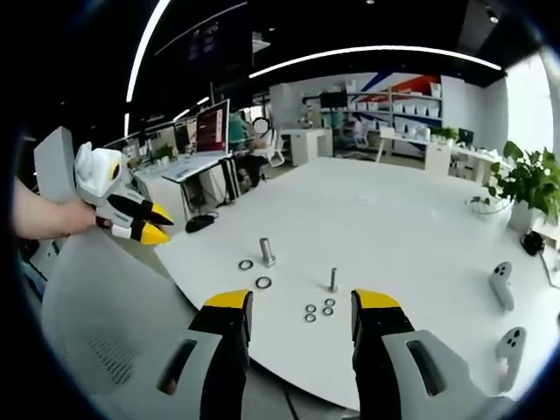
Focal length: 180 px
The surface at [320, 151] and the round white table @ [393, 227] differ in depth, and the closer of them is the round white table @ [393, 227].
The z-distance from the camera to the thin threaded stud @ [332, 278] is 29.9 cm.
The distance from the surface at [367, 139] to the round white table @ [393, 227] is 462.8 cm.
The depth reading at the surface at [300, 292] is 32.2 cm.
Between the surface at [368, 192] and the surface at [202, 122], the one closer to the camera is the surface at [368, 192].
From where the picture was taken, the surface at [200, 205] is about 246.0 cm away.
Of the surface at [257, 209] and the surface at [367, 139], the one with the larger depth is the surface at [367, 139].
